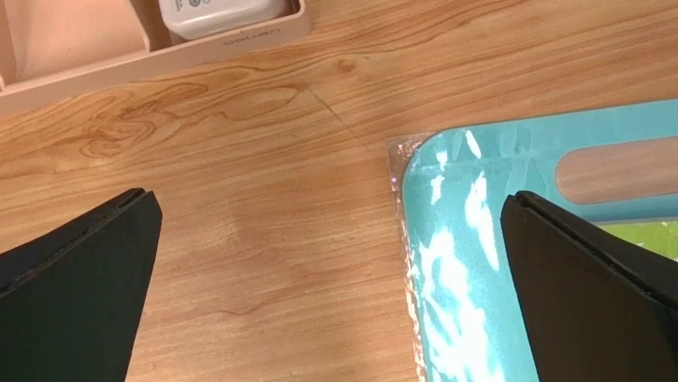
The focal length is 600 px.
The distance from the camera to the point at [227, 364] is 0.344 m.
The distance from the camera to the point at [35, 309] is 0.094 m.
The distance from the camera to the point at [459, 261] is 0.336 m.
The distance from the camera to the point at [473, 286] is 0.336 m.
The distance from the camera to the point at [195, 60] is 0.326 m.
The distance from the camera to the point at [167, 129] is 0.342 m.
